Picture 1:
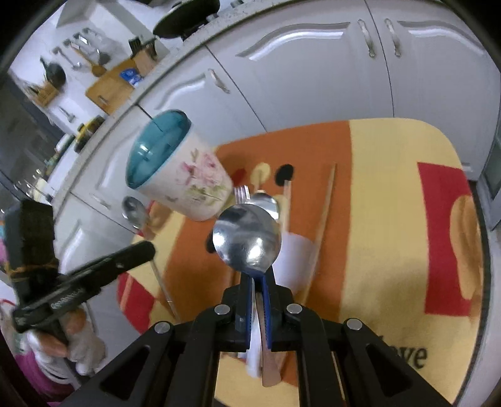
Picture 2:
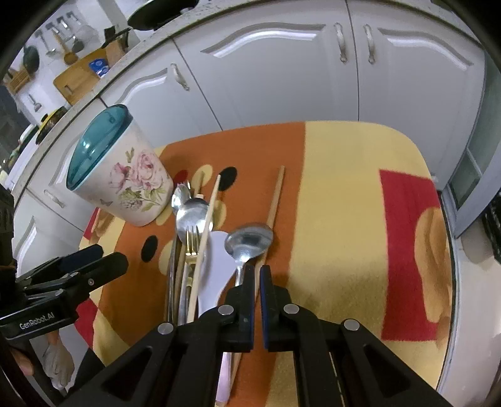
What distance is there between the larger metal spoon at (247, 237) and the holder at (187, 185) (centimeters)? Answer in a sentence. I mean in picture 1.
The actual distance between the larger metal spoon at (247, 237) and the holder at (187, 185) is close to 14.3 cm.
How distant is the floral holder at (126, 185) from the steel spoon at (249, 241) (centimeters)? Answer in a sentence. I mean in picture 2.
From the steel spoon at (249, 241) to the floral holder at (126, 185) it is 14.8 cm.
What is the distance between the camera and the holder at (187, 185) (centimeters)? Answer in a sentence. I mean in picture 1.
The holder at (187, 185) has a depth from the camera of 21.9 cm.
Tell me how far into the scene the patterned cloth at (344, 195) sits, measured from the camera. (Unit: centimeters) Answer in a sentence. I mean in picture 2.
From the lens, the patterned cloth at (344, 195) is about 16.6 cm away.
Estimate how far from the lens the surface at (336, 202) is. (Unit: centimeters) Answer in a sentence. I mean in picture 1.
The camera sees the surface at (336, 202) at a depth of 19.0 cm.
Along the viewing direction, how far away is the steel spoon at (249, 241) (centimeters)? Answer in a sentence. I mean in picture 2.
The steel spoon at (249, 241) lies at roughly 15.5 cm from the camera.
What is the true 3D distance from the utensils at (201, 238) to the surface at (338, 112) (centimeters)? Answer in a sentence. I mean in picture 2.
The actual distance between the utensils at (201, 238) and the surface at (338, 112) is close to 50.4 cm.
